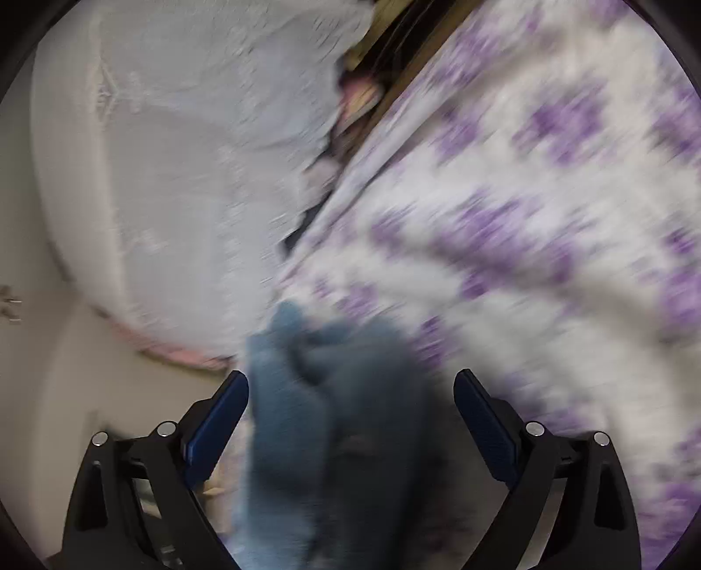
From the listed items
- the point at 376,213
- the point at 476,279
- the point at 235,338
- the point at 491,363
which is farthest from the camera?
the point at 235,338

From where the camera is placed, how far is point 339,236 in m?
0.312

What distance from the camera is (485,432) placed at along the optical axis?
0.081 meters

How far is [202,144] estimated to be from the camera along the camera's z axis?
0.405 metres

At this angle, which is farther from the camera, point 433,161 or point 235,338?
point 235,338

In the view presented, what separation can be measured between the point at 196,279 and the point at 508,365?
2.817ft

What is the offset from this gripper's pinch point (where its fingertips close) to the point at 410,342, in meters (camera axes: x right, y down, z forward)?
(0.038, -0.007, 0.050)

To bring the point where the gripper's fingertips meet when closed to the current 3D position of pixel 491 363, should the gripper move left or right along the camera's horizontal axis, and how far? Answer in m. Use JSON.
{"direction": "right", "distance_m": 0.066}

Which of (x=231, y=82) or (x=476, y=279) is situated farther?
(x=231, y=82)

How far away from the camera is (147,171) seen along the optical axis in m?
0.447

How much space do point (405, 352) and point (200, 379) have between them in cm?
200.1

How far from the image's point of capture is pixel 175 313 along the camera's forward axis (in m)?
0.888

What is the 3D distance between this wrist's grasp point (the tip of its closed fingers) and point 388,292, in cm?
10.7

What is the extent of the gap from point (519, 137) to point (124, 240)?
0.957 m

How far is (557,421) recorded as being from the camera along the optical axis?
0.073m

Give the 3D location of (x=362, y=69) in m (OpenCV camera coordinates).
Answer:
(0.015, -0.351, 0.303)

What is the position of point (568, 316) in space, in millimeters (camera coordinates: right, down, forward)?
(86, 7, 82)

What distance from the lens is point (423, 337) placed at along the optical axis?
17.0cm

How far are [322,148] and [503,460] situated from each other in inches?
18.92

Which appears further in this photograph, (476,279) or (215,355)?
(215,355)

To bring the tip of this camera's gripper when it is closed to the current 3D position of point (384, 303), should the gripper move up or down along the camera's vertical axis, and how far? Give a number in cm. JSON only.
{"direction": "up", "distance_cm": 3.3}

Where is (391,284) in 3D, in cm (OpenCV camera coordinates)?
(3.2, -1.2, 22.2)

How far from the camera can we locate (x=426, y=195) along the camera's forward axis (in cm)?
17.5

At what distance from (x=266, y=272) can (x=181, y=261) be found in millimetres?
280

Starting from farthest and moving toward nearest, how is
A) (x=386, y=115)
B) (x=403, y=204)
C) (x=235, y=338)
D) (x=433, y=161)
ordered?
(x=235, y=338), (x=386, y=115), (x=403, y=204), (x=433, y=161)

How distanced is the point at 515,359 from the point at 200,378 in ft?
6.819

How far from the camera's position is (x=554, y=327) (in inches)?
3.44
